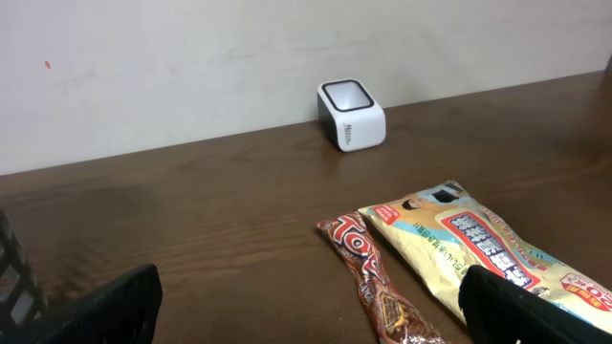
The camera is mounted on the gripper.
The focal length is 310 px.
> How wide is the white barcode scanner at x=351, y=114 from the gripper's point of view?
10.6 centimeters
> camera to the packet at x=449, y=235 distance pls
28.2 centimeters
